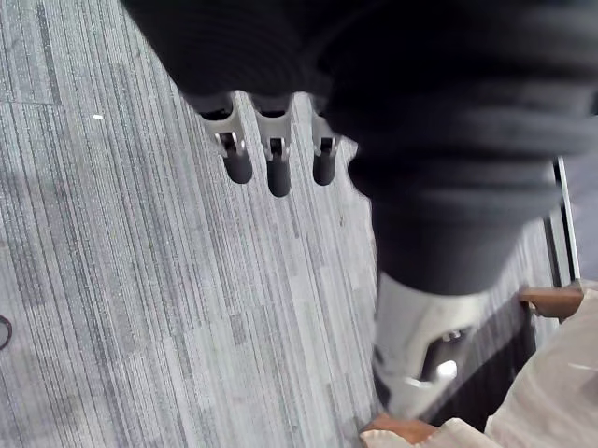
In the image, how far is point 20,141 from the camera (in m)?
0.481

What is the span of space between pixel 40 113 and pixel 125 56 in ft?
0.689

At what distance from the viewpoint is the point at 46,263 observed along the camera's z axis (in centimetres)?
48.3

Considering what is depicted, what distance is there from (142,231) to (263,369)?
42.0 cm

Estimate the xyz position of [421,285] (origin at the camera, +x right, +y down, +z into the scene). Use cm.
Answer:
(2.7, 1.2, 6.7)

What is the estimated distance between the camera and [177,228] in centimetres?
60.9

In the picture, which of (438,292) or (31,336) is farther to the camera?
(31,336)

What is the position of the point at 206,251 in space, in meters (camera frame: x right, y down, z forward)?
(-0.229, 0.042, 0.633)

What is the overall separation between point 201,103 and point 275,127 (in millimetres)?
52

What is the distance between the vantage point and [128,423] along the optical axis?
1.710ft

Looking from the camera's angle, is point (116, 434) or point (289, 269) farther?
point (289, 269)

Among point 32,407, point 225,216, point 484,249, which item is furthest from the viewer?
point 225,216

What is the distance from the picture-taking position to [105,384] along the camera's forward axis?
20.11 inches

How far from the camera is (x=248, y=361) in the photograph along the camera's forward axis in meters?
0.662

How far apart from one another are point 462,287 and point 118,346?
25.19 inches

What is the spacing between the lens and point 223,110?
0.365ft

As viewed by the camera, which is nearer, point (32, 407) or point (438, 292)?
point (438, 292)

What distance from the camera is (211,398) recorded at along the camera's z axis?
0.604 m

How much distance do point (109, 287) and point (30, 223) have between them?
0.542 ft

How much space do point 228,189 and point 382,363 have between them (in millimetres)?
656

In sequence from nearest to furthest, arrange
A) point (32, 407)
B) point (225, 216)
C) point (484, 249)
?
point (484, 249) → point (32, 407) → point (225, 216)

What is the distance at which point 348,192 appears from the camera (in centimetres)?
93.0

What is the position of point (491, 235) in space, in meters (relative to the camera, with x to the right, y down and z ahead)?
(0.041, 0.001, 0.063)
